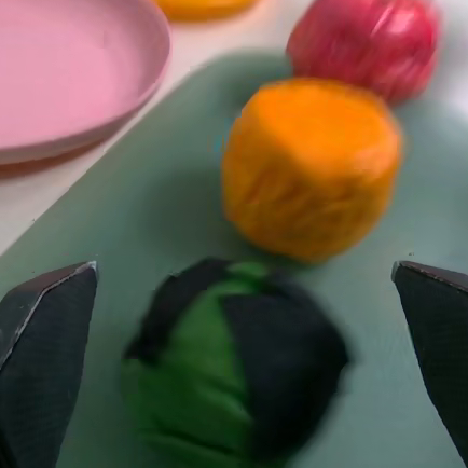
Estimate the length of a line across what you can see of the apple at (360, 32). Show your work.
Actual size ~ 7.3 cm
Edges: (303, 16), (436, 54)
Apparent size = sqrt((436 - 303)**2 + (54 - 16)**2) = 138 px
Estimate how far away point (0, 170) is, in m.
0.20
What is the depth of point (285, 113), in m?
0.15
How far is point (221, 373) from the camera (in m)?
0.09
